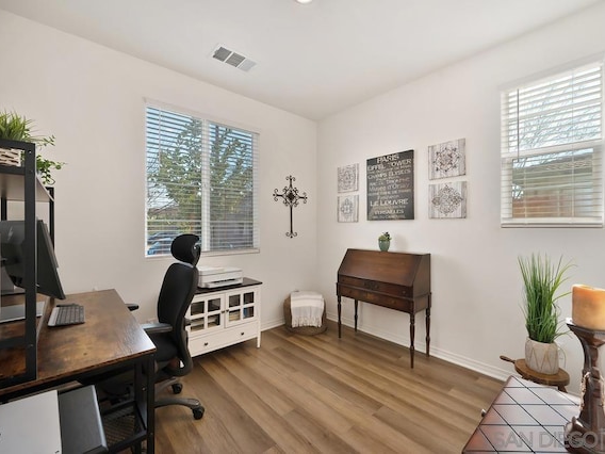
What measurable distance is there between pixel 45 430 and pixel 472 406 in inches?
93.9

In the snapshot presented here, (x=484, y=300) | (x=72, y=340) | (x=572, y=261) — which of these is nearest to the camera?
(x=72, y=340)

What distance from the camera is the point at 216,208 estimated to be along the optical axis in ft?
10.5

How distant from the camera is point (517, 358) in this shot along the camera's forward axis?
7.40 ft

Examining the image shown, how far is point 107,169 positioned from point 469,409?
11.3ft

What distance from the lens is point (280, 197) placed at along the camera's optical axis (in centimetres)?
370

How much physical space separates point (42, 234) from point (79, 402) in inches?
28.8

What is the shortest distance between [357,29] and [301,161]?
192 centimetres

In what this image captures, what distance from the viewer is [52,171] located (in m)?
2.27

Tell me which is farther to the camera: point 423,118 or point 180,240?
point 423,118

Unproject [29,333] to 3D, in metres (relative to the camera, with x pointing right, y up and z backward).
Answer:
(-0.90, -0.35, -0.95)

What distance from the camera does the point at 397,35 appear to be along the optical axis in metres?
2.23

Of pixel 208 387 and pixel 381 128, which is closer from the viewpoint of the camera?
pixel 208 387

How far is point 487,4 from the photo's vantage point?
1.89m

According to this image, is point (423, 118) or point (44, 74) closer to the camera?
point (44, 74)

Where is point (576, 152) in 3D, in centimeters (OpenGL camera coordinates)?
(200, 54, -197)

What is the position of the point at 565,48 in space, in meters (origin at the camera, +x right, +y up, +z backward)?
(1.95, 1.33, -2.01)

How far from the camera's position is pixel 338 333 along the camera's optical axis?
3379 mm

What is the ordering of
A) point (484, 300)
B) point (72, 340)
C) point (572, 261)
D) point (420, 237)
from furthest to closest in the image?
point (420, 237), point (484, 300), point (572, 261), point (72, 340)

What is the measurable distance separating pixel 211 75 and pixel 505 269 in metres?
3.31

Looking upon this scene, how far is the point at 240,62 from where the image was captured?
8.74 ft

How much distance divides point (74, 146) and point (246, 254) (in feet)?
6.08

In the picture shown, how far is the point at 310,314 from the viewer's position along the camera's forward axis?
11.1ft
